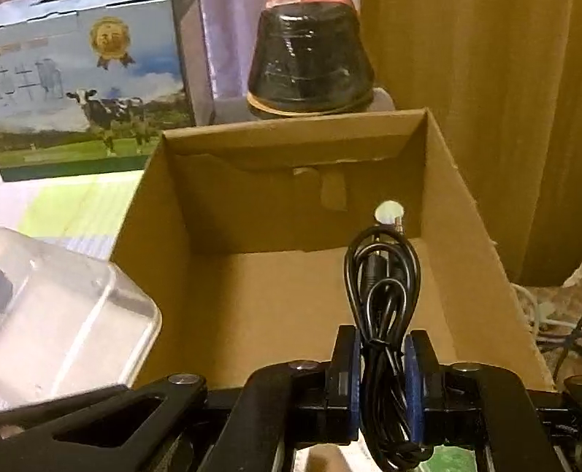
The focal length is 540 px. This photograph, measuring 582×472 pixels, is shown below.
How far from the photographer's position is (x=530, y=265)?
96.6cm

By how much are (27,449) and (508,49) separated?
0.780 metres

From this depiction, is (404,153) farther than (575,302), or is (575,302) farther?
(575,302)

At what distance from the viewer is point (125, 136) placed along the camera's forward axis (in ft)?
1.978

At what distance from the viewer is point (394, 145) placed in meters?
0.425

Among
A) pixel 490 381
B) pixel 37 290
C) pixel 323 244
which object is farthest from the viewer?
pixel 323 244

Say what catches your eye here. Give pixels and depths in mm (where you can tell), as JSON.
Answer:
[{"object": "cardboard box", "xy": [274, 218], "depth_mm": 471}, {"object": "clear plastic box", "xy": [62, 327]}, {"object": "blue milk carton", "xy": [91, 72], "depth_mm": 551}, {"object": "coiled black cable", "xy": [383, 284]}, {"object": "small white disc", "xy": [388, 212]}]

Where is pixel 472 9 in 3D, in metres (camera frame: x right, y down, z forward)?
(0.237, -0.308, 0.665)

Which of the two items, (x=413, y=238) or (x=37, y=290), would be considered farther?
(x=413, y=238)

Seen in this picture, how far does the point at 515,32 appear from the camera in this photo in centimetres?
68.4

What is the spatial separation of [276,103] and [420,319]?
0.817 ft

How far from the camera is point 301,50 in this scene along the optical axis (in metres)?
0.492

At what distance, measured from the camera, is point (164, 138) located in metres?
0.420

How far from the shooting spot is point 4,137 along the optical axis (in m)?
0.604

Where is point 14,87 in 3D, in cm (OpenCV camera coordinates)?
(-32.5, -16.4, 56.1)

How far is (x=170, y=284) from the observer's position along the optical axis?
415mm

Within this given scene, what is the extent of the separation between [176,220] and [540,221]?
2.298ft

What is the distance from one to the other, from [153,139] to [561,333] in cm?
61.9
